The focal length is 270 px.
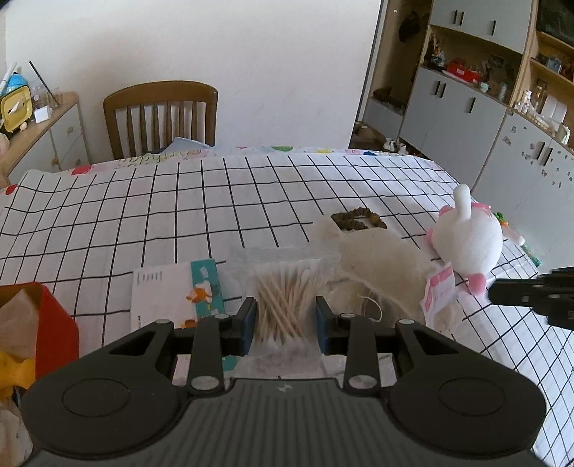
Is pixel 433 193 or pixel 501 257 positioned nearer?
pixel 501 257

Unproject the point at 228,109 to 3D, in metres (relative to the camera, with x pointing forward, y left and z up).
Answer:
(1.016, 0.234, 0.542)

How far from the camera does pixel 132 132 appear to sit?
87.8 cm

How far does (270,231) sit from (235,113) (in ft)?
2.974

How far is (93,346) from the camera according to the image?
0.184m

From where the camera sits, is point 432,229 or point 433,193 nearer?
point 432,229

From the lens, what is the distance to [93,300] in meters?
0.217

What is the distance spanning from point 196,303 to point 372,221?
0.252 m

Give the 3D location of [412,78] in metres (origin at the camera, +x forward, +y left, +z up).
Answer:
(2.127, -1.286, 1.606)

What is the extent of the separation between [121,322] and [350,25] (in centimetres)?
129.8

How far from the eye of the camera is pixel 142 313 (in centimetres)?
19.8

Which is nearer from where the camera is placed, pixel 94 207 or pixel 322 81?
pixel 94 207

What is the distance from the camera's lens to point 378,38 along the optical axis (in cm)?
215.2

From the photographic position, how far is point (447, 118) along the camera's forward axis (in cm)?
180.5

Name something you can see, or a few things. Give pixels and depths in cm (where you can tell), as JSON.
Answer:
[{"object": "white plush rabbit", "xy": [470, 241], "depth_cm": 26.7}, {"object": "red box", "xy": [54, 323]}, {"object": "checked tablecloth", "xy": [144, 216], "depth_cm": 31.4}, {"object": "brown beaded ring", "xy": [359, 219]}, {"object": "cream mesh pouch", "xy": [380, 259]}]

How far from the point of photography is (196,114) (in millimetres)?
871

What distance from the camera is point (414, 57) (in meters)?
2.083

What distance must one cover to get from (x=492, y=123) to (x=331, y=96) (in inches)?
54.17
